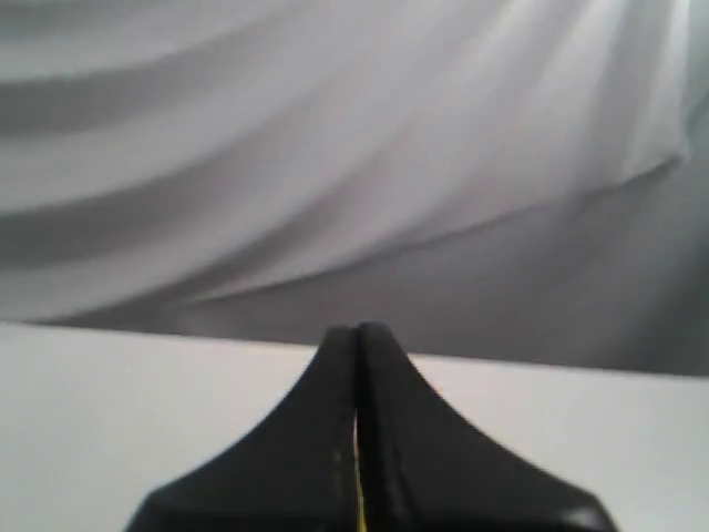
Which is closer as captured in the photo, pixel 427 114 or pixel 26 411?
pixel 26 411

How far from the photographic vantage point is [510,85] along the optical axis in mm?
1013

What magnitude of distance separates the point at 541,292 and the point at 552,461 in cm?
64.3

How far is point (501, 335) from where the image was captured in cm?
122.9

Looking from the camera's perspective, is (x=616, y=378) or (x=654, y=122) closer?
(x=616, y=378)

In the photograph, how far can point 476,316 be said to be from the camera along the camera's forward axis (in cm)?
121.7

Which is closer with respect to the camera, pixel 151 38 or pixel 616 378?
pixel 616 378

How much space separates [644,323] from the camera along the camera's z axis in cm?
118.0

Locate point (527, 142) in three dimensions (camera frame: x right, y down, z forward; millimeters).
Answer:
(340, -192, 1060)

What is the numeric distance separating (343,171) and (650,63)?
588 mm

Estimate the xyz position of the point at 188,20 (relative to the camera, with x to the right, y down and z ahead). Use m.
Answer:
(-0.282, -0.381, 0.949)

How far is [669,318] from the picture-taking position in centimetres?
116.8

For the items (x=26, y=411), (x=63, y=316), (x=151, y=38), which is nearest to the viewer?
(x=26, y=411)

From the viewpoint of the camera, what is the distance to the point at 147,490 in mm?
521

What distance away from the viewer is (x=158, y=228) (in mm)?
1128

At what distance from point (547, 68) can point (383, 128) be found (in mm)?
314

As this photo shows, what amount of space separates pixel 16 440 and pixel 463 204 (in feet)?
2.764

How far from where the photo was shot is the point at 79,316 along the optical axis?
1.210 metres

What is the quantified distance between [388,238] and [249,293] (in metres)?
0.329

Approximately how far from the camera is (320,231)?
1.138 meters

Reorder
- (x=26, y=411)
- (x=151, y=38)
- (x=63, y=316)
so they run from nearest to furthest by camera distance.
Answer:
(x=26, y=411)
(x=151, y=38)
(x=63, y=316)

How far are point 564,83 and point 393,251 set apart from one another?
45.8cm

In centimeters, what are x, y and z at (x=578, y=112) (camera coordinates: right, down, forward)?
(42.6, -24.2, 103.3)
